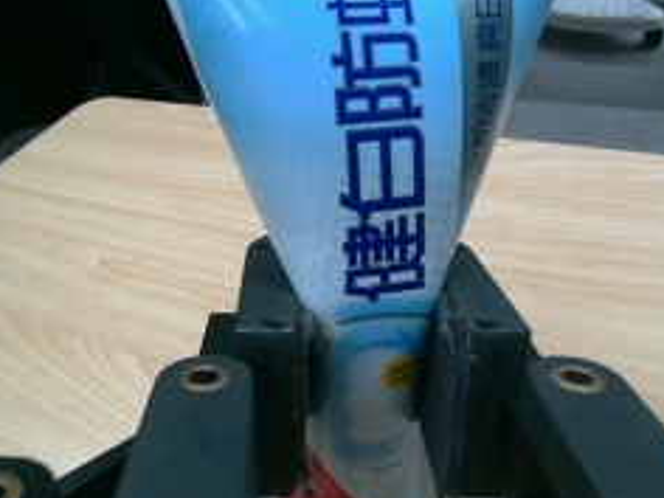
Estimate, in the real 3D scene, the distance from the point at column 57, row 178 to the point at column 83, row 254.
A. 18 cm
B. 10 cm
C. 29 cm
B
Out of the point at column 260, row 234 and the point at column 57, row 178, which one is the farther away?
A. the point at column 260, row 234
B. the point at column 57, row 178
B
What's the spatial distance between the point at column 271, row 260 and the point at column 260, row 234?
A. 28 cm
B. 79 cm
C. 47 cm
A
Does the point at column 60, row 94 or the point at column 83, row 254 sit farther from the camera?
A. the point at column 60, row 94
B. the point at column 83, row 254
A
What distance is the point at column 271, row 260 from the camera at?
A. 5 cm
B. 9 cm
B
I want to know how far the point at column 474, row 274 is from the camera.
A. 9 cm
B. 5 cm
A
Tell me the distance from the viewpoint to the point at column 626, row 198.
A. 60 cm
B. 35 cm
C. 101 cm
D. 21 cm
B
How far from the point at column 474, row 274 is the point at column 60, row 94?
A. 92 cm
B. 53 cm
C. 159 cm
C
